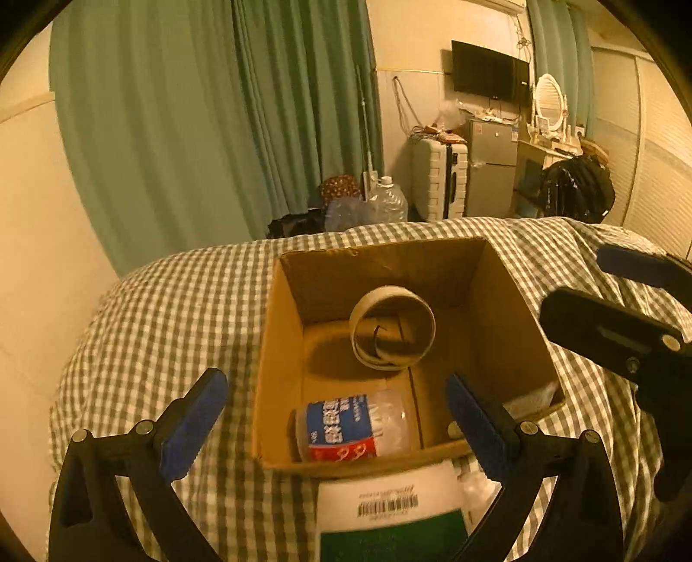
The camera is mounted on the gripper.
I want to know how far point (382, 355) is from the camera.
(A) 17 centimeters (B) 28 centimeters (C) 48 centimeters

(B)

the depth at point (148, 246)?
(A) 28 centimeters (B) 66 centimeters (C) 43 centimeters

(B)

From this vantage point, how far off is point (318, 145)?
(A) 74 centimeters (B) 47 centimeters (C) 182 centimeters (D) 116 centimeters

(C)

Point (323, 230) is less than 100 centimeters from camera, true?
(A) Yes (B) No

(B)

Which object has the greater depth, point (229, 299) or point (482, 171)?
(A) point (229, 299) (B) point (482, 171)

(B)

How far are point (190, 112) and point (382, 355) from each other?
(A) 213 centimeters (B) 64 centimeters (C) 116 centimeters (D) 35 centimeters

(C)

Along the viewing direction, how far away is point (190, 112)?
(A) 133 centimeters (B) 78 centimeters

(B)

